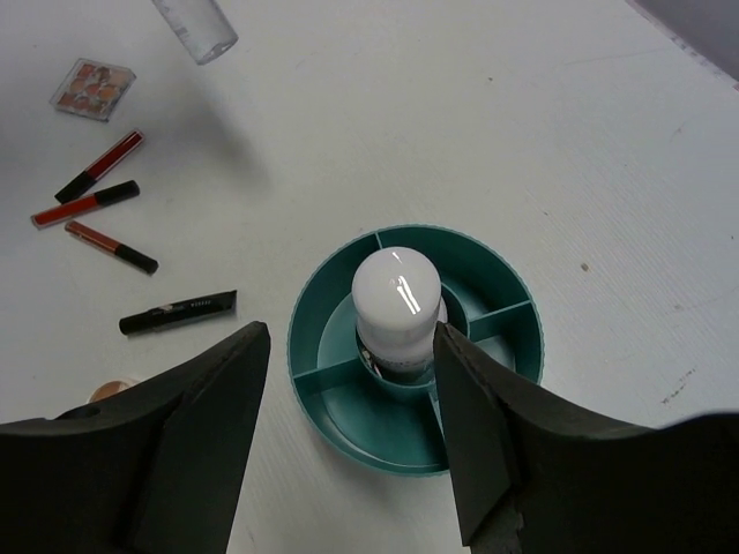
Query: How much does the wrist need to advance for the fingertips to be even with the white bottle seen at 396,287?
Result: 2.9 cm
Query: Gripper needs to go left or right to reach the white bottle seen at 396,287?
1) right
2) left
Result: 1) right
